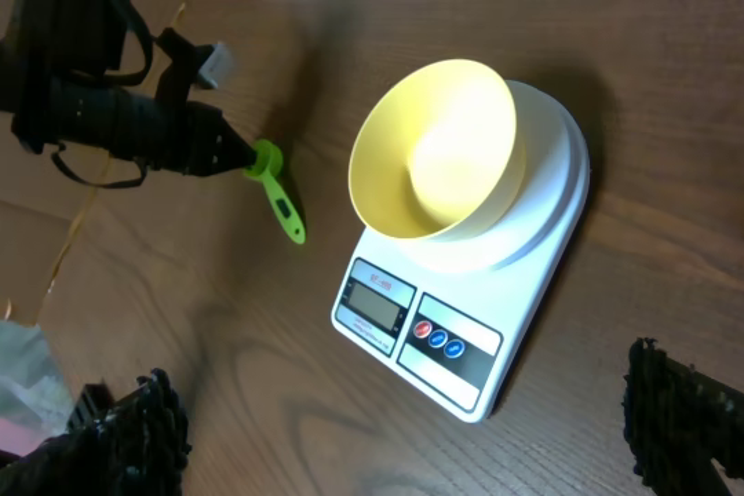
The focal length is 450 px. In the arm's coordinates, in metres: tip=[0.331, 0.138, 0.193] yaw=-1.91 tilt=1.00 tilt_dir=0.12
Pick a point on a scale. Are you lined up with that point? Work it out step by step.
Scale: at (438, 298)
Spot straight below the gripper: (598, 434)
Error right in the image ≈ -0.084 m
Error up in the image ≈ 0.087 m
Image right, in the arm's axes = (cos(yaw), sin(yaw)) = (cos(-1.91), sin(-1.91)) = (-0.333, -0.943)
Image up, in the arm's axes = (-sin(yaw), cos(yaw)) = (0.943, -0.333)
Move = error right × image right + error up × image up = -0.084 × (-0.333, -0.943) + 0.087 × (0.943, -0.333) = (0.110, 0.050) m
Goal = tip + move = (0.331, 0.138) + (0.110, 0.050) = (0.441, 0.188) m
Length of the move = √(0.110² + 0.050²) = 0.121 m
Lined up (within 0.02 m)? 0.121 ≥ 0.02, so no
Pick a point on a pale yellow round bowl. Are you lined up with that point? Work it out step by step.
Pale yellow round bowl: at (438, 159)
Spot straight below the gripper: (598, 434)
Error right in the image ≈ -0.064 m
Error up in the image ≈ 0.179 m
Image right, in the arm's axes = (cos(yaw), sin(yaw)) = (cos(-1.91), sin(-1.91)) = (-0.333, -0.943)
Image up, in the arm's axes = (-sin(yaw), cos(yaw)) = (0.943, -0.333)
Move = error right × image right + error up × image up = -0.064 × (-0.333, -0.943) + 0.179 × (0.943, -0.333) = (0.190, 0.001) m
Goal = tip + move = (0.331, 0.138) + (0.190, 0.001) = (0.521, 0.139) m
Length of the move = √(0.190² + 0.001²) = 0.190 m
Lined up (within 0.02 m)? 0.190 ≥ 0.02, so no
